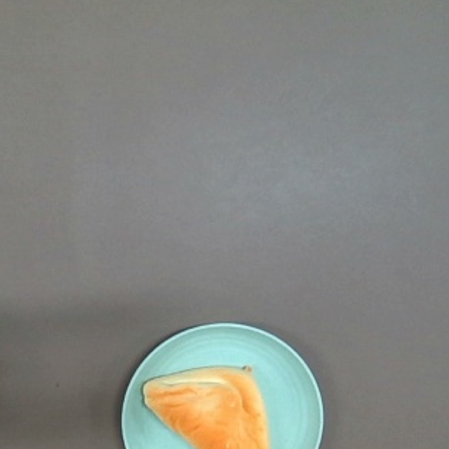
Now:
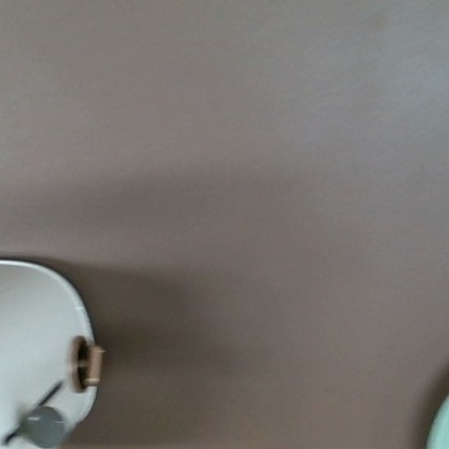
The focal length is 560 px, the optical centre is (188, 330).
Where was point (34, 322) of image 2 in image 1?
out of view
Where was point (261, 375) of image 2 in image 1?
[8, 375]
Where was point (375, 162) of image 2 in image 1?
[74, 227]
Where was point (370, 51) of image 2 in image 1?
[65, 159]
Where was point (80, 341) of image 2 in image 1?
out of view
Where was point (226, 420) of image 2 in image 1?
out of view
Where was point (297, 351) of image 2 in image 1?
[32, 356]
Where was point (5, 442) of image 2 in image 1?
out of view
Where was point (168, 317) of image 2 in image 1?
out of view
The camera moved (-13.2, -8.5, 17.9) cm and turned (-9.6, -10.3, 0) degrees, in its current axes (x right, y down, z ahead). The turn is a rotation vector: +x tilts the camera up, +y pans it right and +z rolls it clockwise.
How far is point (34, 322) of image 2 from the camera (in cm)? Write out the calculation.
Match in image 1: out of view, so can't triangulate
Estimated depth ≈ 33.6 cm
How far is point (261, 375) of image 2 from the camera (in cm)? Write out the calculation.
Match in image 1: (8, 375)
Lens distortion: small
Corrected for the turn = (8, 375) rotated by (9.6, 10.3, 0) degrees = (114, 281)
Shift in x = 114 − 261 = -147 px
Pixels from centre = 114 − 188 = -74 px
Depth = (focal length × move right − pixels from centre × move ahead) ÷ shift = (560 × (-13.2) − (-74) × 17.9) ÷ (-147) = (-7392 − (-1324.6)) ÷ (-147) = -6067.4 ÷ (-147) = 41.3 cm
